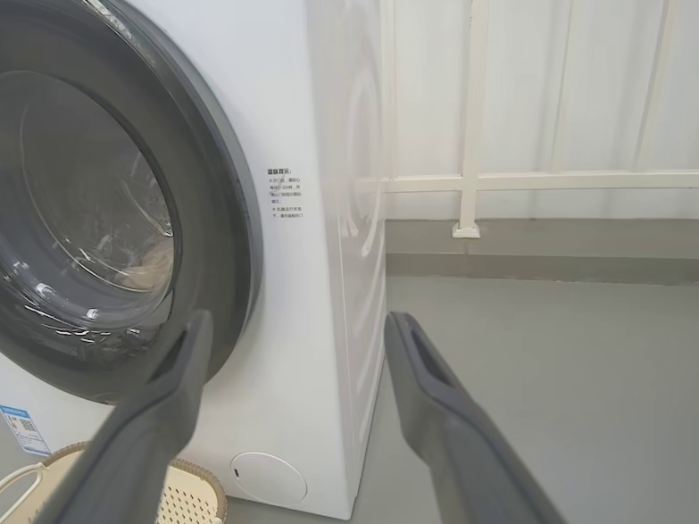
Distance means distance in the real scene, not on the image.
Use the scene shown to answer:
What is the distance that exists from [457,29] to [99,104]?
103.7cm

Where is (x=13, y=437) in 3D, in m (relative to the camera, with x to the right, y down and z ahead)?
(-0.630, 0.331, 0.717)

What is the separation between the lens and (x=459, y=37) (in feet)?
3.86

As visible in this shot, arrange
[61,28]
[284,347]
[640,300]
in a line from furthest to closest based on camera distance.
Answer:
1. [640,300]
2. [284,347]
3. [61,28]

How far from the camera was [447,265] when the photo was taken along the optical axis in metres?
1.23

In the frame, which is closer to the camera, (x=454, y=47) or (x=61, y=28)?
(x=61, y=28)

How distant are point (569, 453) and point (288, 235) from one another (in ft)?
1.87

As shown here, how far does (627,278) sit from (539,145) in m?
0.40

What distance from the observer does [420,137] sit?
4.232ft

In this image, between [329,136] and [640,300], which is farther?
[640,300]

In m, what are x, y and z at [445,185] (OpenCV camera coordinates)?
(0.260, -0.214, 1.293)

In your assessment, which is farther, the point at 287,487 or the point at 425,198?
the point at 425,198

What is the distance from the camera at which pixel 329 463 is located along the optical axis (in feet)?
1.70

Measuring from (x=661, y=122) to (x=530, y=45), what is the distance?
0.37 m

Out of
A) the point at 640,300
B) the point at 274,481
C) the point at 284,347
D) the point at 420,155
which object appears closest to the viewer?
the point at 284,347

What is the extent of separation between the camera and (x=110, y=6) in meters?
0.31

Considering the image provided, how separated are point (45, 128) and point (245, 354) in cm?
34.1

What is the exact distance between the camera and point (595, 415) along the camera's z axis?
2.484 ft

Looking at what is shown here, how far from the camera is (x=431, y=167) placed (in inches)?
51.86

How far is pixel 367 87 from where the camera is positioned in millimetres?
533

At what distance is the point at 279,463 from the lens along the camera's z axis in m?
0.54

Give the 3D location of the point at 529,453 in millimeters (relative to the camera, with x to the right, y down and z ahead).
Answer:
(269, 289, 684)

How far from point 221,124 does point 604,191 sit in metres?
1.24
